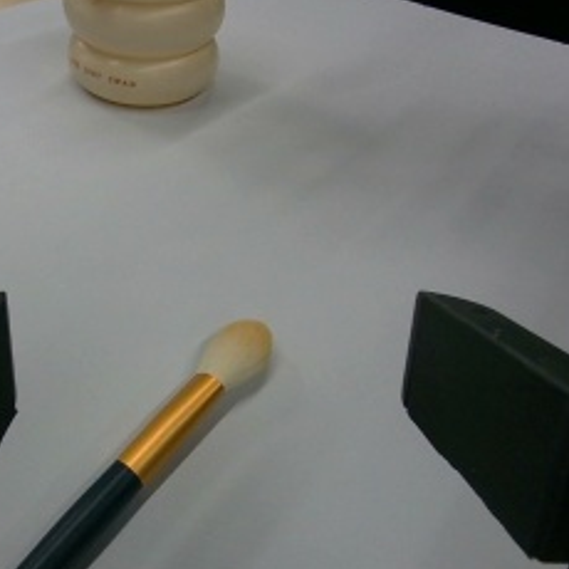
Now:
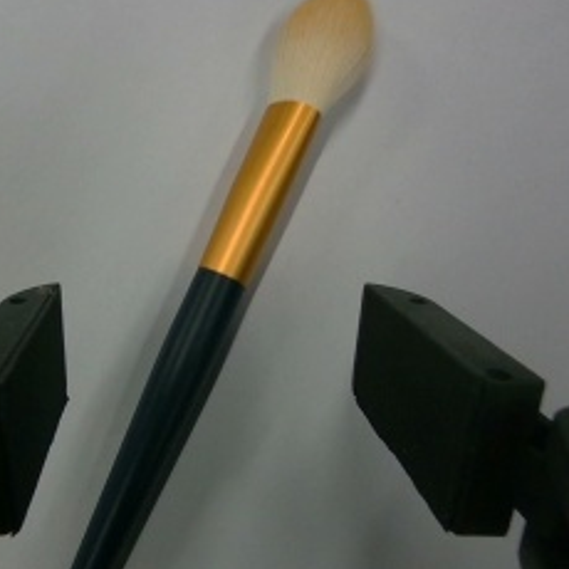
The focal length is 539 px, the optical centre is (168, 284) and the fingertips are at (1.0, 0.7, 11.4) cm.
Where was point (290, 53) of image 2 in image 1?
[215, 347]
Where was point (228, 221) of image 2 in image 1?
[144, 438]
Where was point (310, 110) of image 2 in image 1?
[218, 382]
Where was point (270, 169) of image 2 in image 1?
[181, 412]
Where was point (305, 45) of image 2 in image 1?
[224, 345]
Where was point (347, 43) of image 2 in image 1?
[250, 350]
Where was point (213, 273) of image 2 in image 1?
[124, 466]
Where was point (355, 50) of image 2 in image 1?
[254, 355]
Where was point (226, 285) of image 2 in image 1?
[129, 478]
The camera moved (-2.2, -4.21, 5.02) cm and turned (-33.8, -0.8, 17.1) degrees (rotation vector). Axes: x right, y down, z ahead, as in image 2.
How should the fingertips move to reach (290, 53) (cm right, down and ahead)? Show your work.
Same point in image 1: (215, 347)
Lens distortion: small
Without the rotation = (215, 347) rotated by (33.8, 0.8, -17.1) degrees = (195, -8)
Disparity in x = 195 - 290 = -95 px
Pixels from centre = 195 - 168 = 27 px
Depth = (focal length * move right - pixels from centre * move ahead) / disparity = (539 * (-2.2) - 27 * 5.02) / (-95) = (-1185.8 - 135.54) / (-95) = -1321.34 / (-95) = 13.9 cm
Right of the camera = (x - centre x) * depth / focal length = (290 - 168) * 13.9 / 539 = 3.1 cm
Down from the camera = (y - centre y) * depth / focal length = (53 - 284) * 13.9 / 539 = -6.0 cm
From the fingertips = (right, down, depth) - fingertips = (3.1, -6.0, 13.9) - (1.0, 0.7, 11.4) = (2.1, -6.7, 2.5) cm
Between the fingers? no
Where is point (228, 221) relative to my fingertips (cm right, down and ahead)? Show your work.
Same point in image 1: (144, 438)
Lens distortion: small
Without the rotation = (144, 438) rotated by (33.8, 0.8, -17.1) degrees = (149, 114)
Disparity in y = 114 - 221 = -107 px
Pixels from centre = 114 - 284 = -170 px
Depth = (focal length * move down - pixels from centre * move ahead) / disparity = (539 * (-4.21) - (-170) * 5.02) / (-107) = (-2269.19 - (-853.4)) / (-107) = -1415.79 / (-107) = 13.2 cm
Right of the camera = (x - centre x) * depth / focal length = (228 - 168) * 13.2 / 539 = 1.5 cm
Down from the camera = (y - centre y) * depth / focal length = (221 - 284) * 13.2 / 539 = -1.5 cm
From the fingertips = (right, down, depth) - fingertips = (1.5, -1.5, 13.2) - (1.0, 0.7, 11.4) = (0.5, -2.2, 1.8) cm
Between the fingers? no
